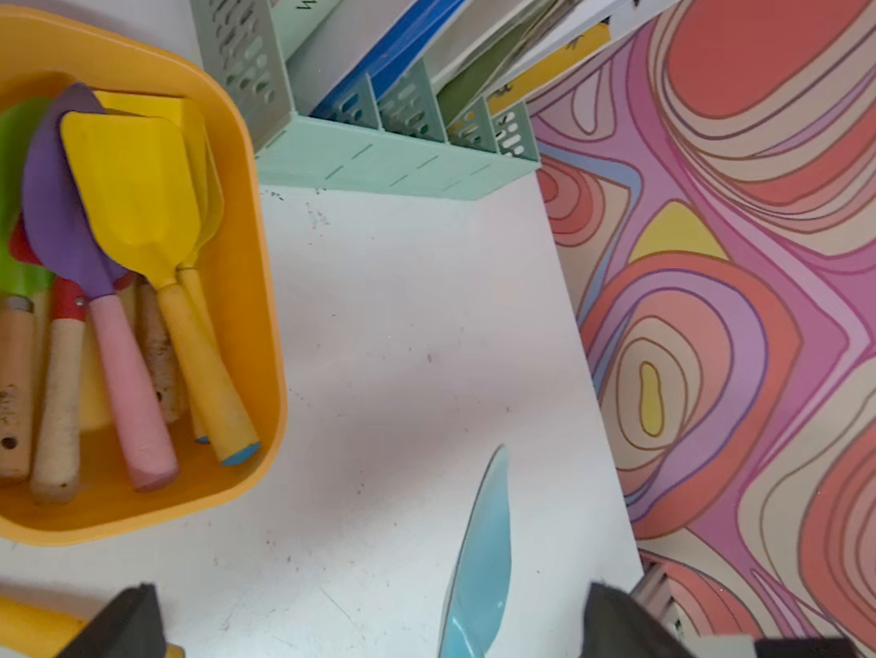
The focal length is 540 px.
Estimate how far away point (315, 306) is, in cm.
43.6
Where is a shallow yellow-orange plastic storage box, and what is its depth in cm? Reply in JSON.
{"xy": [5, 54], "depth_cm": 28.0}
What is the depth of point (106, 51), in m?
0.301
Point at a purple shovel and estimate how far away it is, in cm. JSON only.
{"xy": [58, 231], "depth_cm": 28.6}
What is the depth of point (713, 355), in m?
0.674
